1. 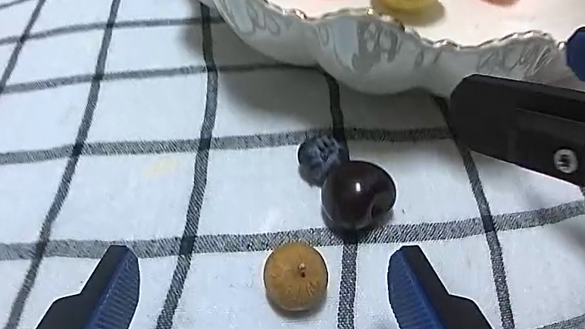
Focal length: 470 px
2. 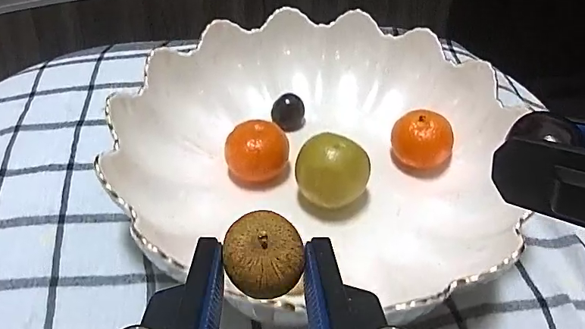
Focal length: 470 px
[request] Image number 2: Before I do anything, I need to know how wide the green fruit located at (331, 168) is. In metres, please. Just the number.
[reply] 0.05
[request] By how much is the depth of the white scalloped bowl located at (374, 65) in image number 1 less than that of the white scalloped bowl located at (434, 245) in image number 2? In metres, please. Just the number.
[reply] 0.10
